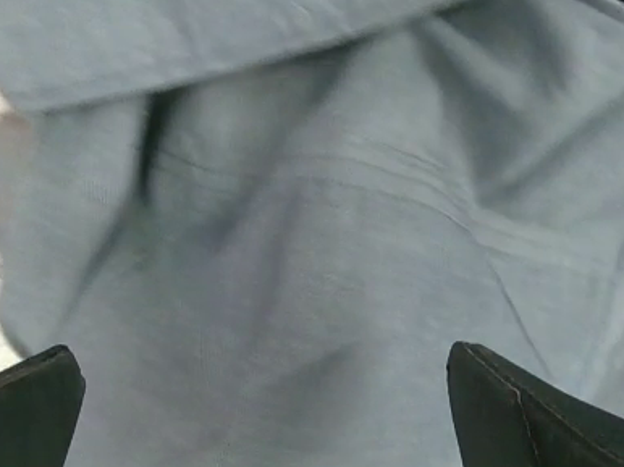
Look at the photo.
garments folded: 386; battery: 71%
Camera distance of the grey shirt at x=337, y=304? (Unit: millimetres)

175mm.

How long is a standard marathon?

About 42.2 kilometres

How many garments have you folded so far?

I have folded 386 garments so far.

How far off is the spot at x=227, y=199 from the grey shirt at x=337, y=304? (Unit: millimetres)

50mm.

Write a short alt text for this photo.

Close-up of wrinkled grey-blue fabric

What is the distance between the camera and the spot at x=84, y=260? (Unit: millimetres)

205mm.

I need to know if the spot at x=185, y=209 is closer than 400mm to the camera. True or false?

True.

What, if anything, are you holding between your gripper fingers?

Nothing that can be seen

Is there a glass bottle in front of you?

No, there is no glass bottle in view.

